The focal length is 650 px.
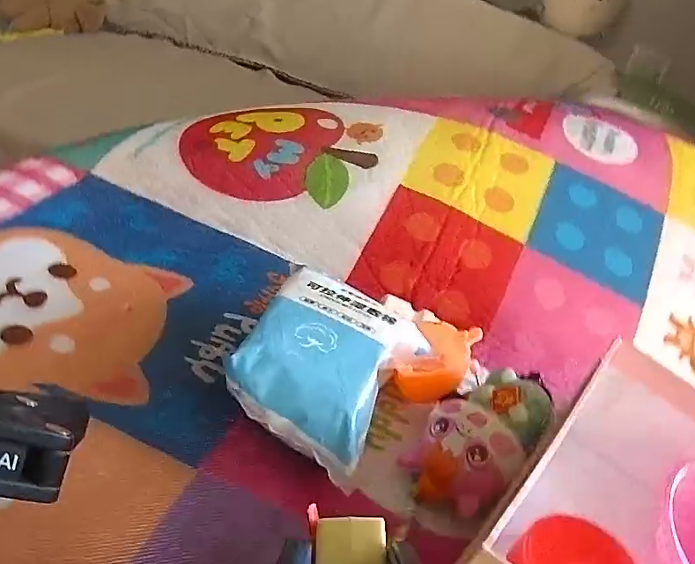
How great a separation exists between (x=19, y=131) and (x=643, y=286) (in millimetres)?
743

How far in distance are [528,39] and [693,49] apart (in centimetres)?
37.5

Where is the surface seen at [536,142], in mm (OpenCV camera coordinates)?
(153, -118, 517)

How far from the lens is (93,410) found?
26.2 centimetres

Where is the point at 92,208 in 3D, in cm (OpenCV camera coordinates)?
(-16.7, -5.3, 41.1)

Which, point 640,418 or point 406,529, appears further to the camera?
point 640,418

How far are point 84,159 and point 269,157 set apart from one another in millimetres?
137

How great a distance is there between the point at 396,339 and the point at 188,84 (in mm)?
876

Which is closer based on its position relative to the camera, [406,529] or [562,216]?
[406,529]

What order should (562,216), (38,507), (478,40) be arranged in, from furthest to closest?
(478,40)
(562,216)
(38,507)

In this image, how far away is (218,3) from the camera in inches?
49.73

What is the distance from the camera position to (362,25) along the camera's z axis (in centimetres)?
118.0

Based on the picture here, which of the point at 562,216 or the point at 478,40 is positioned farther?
the point at 478,40

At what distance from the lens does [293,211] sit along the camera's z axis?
447 millimetres

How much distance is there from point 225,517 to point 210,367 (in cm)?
9.3

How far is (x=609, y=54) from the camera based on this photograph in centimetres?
122.6

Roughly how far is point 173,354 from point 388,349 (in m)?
0.106

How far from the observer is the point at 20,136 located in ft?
2.508

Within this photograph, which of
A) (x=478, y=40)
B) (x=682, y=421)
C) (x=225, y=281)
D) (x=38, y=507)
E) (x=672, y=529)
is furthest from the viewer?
(x=478, y=40)

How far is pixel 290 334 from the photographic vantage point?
27.8 centimetres

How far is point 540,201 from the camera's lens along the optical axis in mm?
480

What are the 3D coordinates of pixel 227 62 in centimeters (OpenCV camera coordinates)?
(-23.2, -44.1, 123.7)

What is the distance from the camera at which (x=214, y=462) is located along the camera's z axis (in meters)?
0.259
